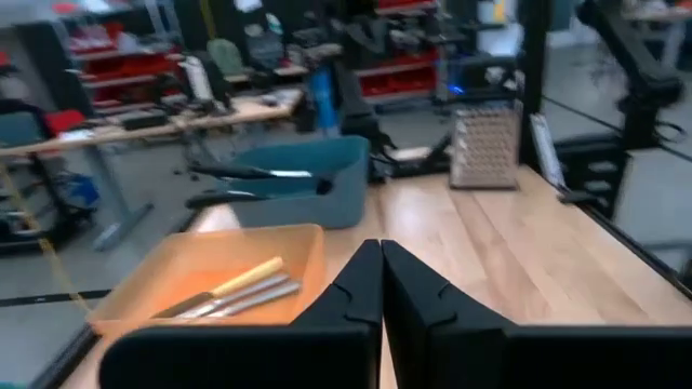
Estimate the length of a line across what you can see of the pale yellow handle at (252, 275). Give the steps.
Physical span ~ 11.2 cm
Edges: (214, 295), (282, 261)
Span in pixels = sqrt((282 - 214)**2 + (295 - 261)**2) = 76 px
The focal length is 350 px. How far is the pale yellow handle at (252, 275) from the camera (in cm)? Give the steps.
Depth = focal length * physical span / span in pixels = 350 * 11.2 / 76 = 51.6 cm
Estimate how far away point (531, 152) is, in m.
0.772
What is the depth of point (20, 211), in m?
2.636
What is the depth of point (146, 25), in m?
4.733
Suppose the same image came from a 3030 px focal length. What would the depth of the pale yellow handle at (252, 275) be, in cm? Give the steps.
Depth = focal length * physical span / span in pixels = 3030 * 11.2 / 76 = 446.5 cm
